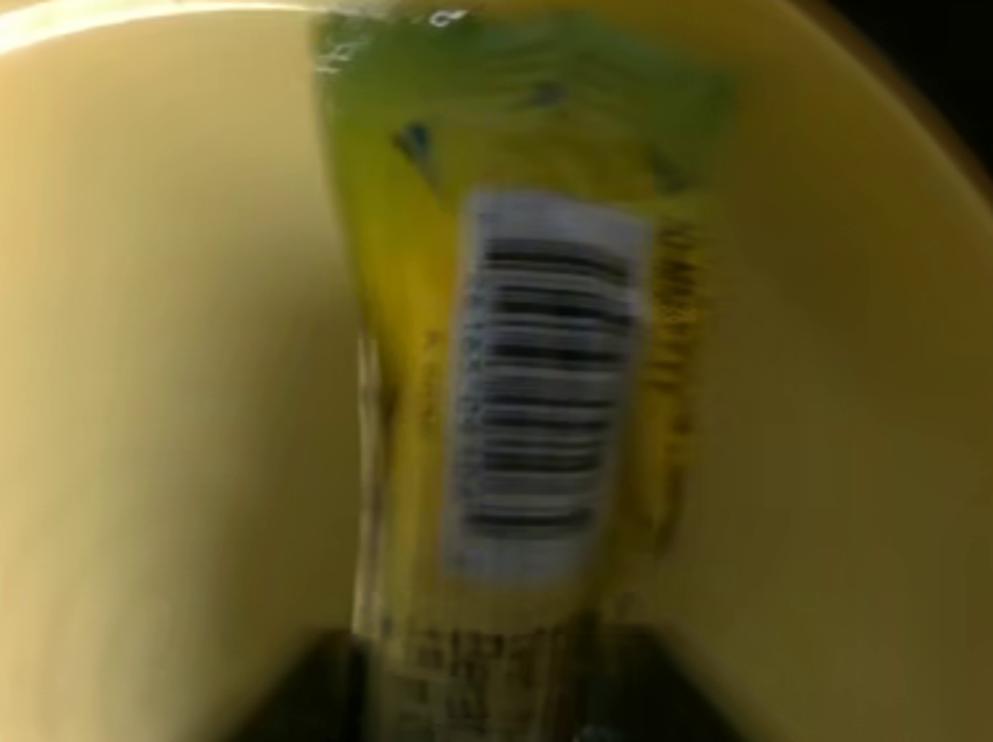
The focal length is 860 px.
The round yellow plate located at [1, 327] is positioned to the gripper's left.
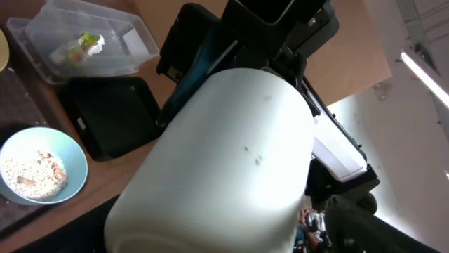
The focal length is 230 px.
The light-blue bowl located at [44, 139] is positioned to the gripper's left.
